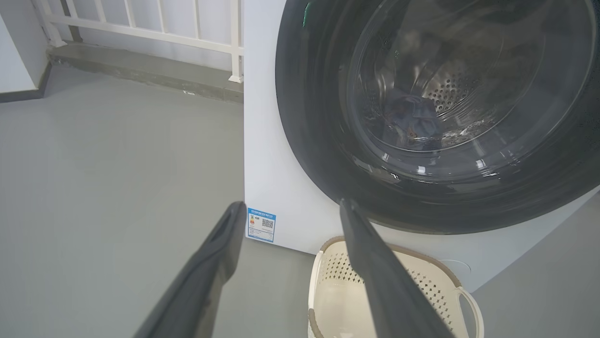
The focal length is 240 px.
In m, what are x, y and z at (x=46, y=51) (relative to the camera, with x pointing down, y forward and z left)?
(-0.589, 1.088, 1.273)

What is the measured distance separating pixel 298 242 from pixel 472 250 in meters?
0.36

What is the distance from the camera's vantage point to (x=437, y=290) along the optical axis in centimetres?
47.2

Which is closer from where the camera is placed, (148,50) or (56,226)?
(56,226)

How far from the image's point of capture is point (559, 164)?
29.5 centimetres

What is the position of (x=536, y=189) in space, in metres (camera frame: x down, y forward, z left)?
(0.030, 0.316, -0.332)

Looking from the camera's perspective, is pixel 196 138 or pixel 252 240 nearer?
pixel 252 240

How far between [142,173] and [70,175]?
0.20 m

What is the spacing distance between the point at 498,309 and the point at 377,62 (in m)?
0.62

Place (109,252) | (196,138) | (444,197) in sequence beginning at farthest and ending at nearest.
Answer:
(196,138)
(109,252)
(444,197)

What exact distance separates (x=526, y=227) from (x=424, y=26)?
0.39 m

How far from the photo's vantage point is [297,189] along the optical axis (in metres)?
0.45

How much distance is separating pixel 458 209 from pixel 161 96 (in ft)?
4.17

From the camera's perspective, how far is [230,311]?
1.531 feet

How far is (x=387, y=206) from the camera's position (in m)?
0.38

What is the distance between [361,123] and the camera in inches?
14.16

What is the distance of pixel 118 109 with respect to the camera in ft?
3.29

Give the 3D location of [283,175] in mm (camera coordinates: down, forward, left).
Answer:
(12, 432, 30)

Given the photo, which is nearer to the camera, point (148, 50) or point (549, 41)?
point (549, 41)

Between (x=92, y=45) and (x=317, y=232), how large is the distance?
160.8 centimetres

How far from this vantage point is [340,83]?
0.32 meters

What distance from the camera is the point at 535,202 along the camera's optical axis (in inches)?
12.61

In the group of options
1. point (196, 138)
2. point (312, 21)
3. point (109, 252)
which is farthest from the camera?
point (196, 138)
